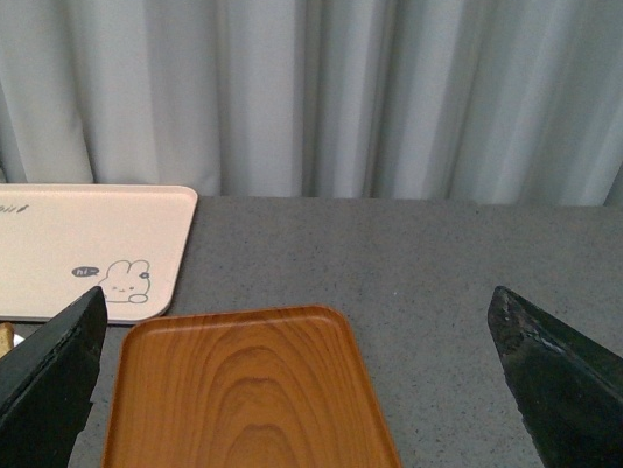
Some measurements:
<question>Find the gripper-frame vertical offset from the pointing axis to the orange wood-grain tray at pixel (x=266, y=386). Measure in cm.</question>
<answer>Down 27.5cm.</answer>
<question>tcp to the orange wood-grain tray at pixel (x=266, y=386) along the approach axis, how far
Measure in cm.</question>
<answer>18.7cm.</answer>
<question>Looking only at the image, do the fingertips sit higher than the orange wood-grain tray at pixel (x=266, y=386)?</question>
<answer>Yes.</answer>
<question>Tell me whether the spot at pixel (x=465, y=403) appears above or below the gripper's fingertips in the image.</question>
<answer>Below.</answer>
